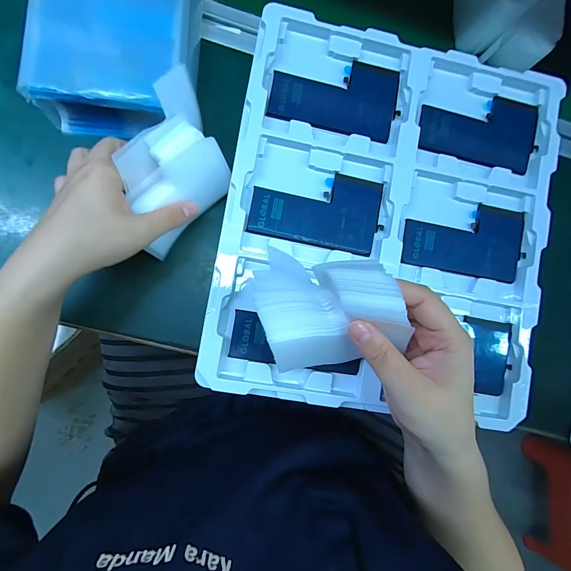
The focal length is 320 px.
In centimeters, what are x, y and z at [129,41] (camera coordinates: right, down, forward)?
(-13.3, -20.8, 27.4)

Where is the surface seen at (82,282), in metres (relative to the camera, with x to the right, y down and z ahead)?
(-0.184, -0.003, 0.291)

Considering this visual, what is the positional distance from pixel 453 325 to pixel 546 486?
1190mm

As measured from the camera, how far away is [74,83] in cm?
26.5

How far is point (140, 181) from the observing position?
257 mm

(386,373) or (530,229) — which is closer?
(386,373)

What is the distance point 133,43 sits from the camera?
0.275 meters

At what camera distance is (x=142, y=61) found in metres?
0.275

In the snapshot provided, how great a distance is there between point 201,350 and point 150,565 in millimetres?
128

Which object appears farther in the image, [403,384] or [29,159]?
[29,159]

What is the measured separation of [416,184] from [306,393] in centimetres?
20.3

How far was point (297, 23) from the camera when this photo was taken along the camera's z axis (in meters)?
0.274

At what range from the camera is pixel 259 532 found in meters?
0.193

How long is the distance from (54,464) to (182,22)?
3.619ft

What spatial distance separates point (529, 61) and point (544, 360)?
1.078 feet

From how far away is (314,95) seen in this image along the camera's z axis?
278 millimetres

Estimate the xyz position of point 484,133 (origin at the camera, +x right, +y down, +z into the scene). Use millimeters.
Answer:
(184, -141, 297)

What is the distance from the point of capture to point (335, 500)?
228 mm

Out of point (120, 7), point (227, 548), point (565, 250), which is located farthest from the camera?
point (565, 250)

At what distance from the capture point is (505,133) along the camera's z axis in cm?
29.9

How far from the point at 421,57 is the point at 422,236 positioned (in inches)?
6.17

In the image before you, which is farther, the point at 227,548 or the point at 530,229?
the point at 530,229

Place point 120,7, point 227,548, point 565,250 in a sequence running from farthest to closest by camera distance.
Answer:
point 565,250 > point 120,7 > point 227,548
